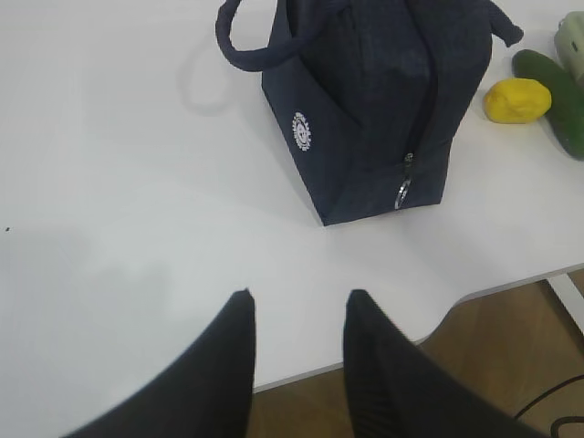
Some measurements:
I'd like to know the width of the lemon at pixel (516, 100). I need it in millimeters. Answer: 49
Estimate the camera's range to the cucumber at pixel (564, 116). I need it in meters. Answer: 0.507
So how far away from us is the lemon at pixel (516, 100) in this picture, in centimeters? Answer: 50.1
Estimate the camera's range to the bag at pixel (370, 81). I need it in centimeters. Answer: 31.7
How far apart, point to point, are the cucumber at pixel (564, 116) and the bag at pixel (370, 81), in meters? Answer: 0.314
